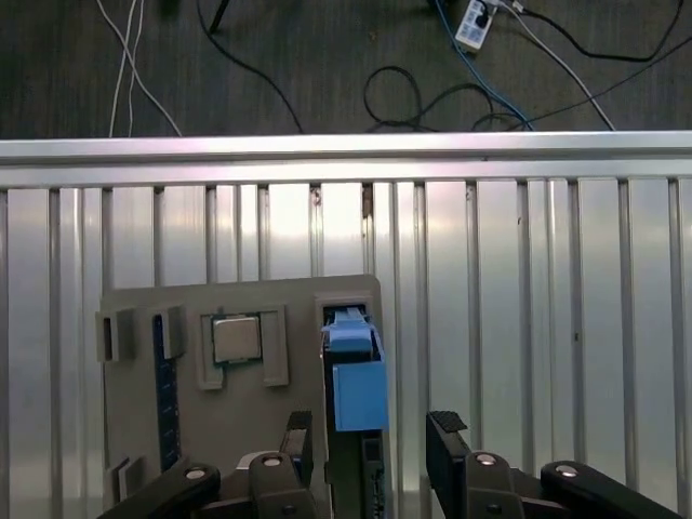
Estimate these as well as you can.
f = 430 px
The nearer to the camera, of the surface at (663, 88) and the small square chip @ (236, 337), is the small square chip @ (236, 337).
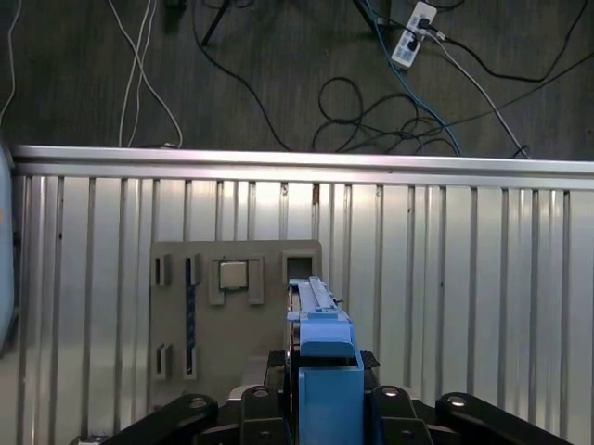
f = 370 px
The nearer to the camera, of the grey fixture tray @ (240, 336) and the surface at (395, 73), is the grey fixture tray @ (240, 336).
